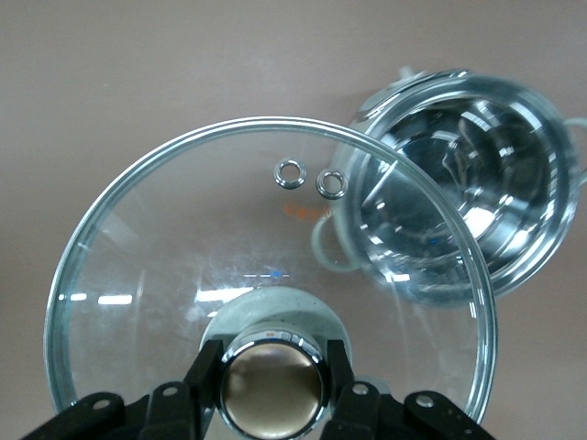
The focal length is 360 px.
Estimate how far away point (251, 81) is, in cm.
45.2
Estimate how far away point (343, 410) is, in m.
0.102
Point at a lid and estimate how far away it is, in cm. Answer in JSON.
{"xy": [213, 247], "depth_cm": 20.9}
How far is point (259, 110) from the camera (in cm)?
46.1
